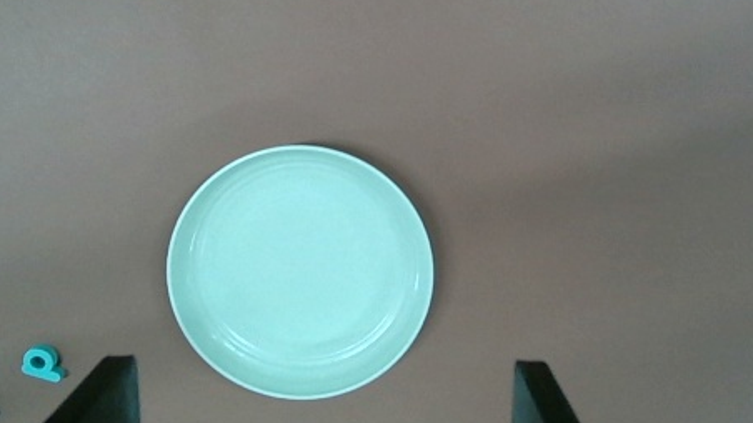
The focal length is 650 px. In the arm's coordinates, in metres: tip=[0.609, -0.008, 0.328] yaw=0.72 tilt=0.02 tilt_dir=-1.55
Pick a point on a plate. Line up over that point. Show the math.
Plate: pixel (300, 255)
Where the gripper would land: (360, 166)
Offset right in the picture ≈ -0.048 m
Offset up in the picture ≈ -0.072 m
Picture right, in the arm's axes = (cos(yaw), sin(yaw)) = (cos(0.72), sin(0.72)) = (0.752, 0.659)
Picture up, in the arm's axes = (-sin(yaw), cos(yaw)) = (-0.659, 0.752)
Move = offset right · picture right + offset up · picture up = -0.048 · (0.752, 0.659) + (-0.072) · (-0.659, 0.752) = (0.011, -0.086) m
Target = tip + move = (0.609, -0.008) + (0.011, -0.086) = (0.620, -0.094) m
Length of the move = √(0.011² + (-0.086)²) = 0.087 m
Lined up before the move (within 0.02 m)? 0.087 ≥ 0.02, so no
